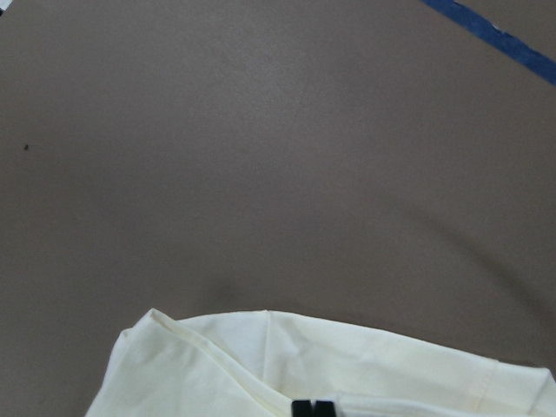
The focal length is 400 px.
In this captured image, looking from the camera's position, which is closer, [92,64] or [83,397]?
[83,397]

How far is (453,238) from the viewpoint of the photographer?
0.672ft

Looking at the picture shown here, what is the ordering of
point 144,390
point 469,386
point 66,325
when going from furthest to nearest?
point 66,325 → point 144,390 → point 469,386

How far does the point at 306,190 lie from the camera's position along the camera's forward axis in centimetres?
22.2

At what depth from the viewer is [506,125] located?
20.4 centimetres

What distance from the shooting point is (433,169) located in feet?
0.688

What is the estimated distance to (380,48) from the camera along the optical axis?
8.69 inches

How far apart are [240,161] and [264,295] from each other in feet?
0.254

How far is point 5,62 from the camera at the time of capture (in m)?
0.271

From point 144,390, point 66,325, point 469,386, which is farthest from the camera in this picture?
point 66,325

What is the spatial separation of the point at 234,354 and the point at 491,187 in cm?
15.9

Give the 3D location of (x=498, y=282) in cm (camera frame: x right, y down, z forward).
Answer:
(10.8, 3.7, 19.9)

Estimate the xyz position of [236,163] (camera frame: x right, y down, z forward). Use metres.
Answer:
(-0.024, -0.025, 0.232)

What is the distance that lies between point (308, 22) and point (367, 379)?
19.7 centimetres

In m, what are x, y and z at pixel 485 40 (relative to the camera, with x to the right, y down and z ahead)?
(0.108, -0.087, 0.210)

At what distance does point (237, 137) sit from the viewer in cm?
23.3

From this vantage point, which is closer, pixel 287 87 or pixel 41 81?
pixel 287 87

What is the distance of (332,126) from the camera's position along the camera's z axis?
0.730 ft

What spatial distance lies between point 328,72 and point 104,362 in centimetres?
21.2

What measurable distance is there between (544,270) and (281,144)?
0.148 metres

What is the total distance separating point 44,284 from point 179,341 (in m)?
0.101

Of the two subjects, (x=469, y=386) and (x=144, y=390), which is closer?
(x=469, y=386)

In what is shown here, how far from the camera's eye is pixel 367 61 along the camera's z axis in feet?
0.727
